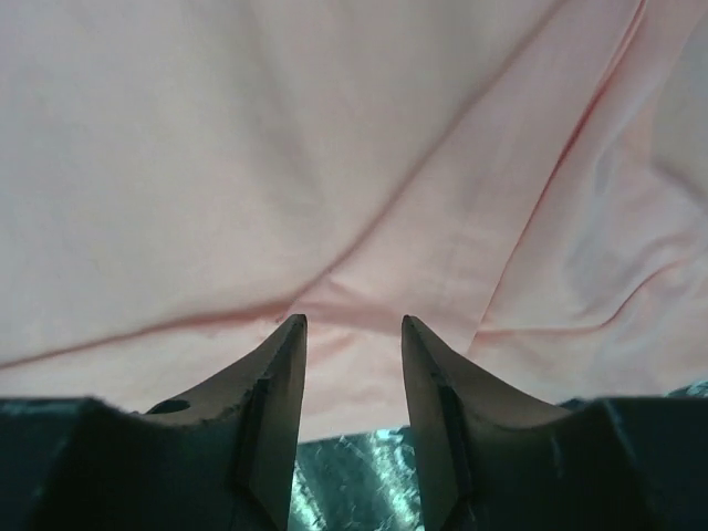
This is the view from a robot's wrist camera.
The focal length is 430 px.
(1) Find the distance between the surface at [122, 83] and the camera.
Solution: Looks like 8.2 inches.
(2) Quick sanity check: the surface at [618, 385] more than 5 inches out from the camera?
Solution: yes
(3) 4.9 inches — is the surface at [621, 60] closer than that to the camera?
Solution: no
(4) What's the depth to the surface at [68, 287]?
Solution: Around 10.2 inches.
